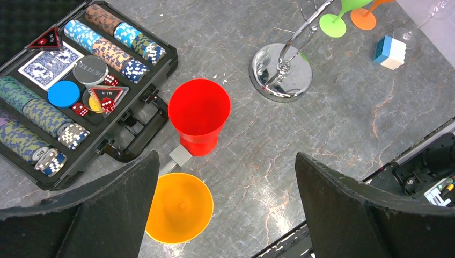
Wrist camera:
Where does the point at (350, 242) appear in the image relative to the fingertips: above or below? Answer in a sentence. In the image, the point at (350, 242) is below the fingertips.
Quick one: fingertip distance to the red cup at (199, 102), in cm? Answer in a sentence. The distance from the fingertips to the red cup at (199, 102) is 21.8 cm.
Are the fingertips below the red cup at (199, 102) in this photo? Yes.
